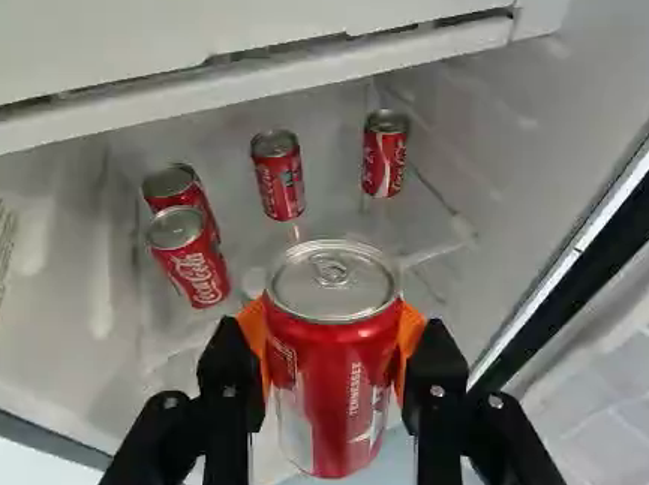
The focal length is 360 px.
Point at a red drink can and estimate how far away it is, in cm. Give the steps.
Pixel: (387, 127)
Edges: (378, 197), (389, 109)
Span in the image = sqrt((389 - 378)^2 + (197 - 109)^2) = 89 px
Physical span: about 11.3 cm
Depth = focal length * physical span / span in the image = 360 * 11.3 / 89 = 45.7 cm
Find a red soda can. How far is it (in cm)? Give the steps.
Pixel: (278, 160)
Edges: (270, 130), (290, 219)
Span in the image = sqrt((290 - 270)^2 + (219 - 130)^2) = 91 px
Physical span: about 10.9 cm
Depth = focal length * physical span / span in the image = 360 * 10.9 / 91 = 43.1 cm
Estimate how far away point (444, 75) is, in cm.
39.5
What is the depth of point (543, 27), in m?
0.260
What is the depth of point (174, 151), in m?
0.500
